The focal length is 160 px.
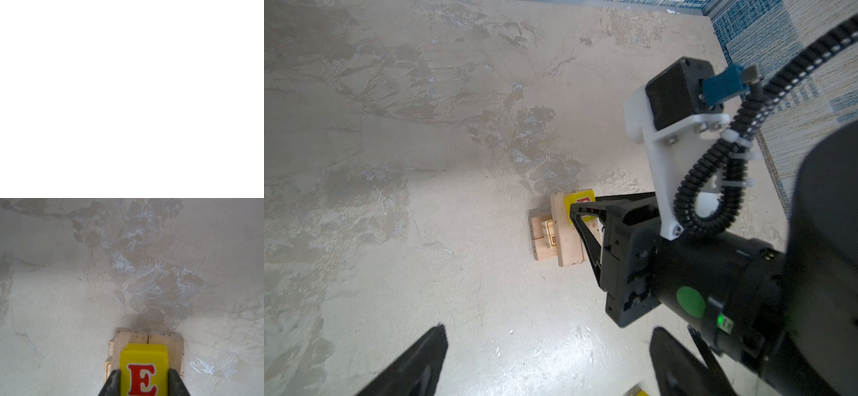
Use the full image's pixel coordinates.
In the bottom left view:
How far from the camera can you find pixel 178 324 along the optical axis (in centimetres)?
16.4

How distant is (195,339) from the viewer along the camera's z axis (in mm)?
161

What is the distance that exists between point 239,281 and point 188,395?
12.9 centimetres

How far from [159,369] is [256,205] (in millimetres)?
181

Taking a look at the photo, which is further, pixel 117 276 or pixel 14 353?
pixel 14 353

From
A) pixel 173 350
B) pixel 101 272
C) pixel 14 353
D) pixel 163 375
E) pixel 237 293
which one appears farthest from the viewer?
pixel 14 353

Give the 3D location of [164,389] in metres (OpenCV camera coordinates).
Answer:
(0.018, 0.047, 0.086)

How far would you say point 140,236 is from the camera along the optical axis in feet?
0.571

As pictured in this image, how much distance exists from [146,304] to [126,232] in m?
0.079

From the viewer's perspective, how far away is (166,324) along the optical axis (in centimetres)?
16.7

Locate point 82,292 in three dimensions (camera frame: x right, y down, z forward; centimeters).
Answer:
(-5.6, -0.5, 18.6)

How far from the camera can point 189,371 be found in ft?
0.529

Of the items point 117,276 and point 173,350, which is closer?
point 173,350

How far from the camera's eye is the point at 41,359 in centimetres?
19.5

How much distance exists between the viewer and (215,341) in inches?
6.16

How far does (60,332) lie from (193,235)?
0.593 ft

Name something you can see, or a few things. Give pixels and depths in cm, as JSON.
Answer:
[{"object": "yellow cube", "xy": [143, 373], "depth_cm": 8.8}, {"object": "planks", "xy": [175, 347], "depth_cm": 10.9}]

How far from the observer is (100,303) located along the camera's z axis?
18.2 centimetres
